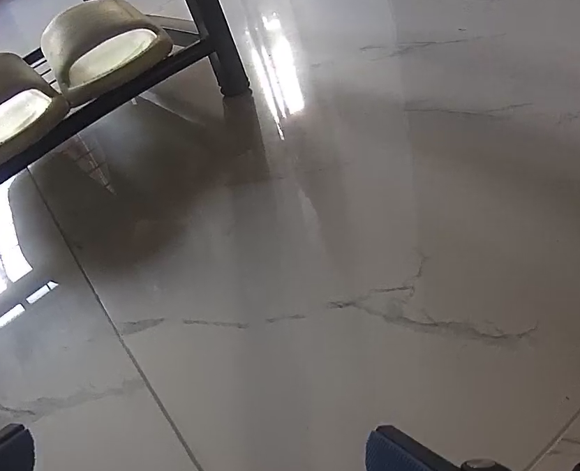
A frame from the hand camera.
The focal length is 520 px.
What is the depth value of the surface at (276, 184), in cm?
34.4
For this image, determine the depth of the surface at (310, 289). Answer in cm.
26.9
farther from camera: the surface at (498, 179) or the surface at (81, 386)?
surface at (498, 179)
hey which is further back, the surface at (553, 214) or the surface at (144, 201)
surface at (144, 201)
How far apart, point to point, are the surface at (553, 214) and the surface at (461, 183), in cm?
6.0
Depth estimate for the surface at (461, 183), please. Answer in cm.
30.6
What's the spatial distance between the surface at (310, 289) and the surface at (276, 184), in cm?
9.8
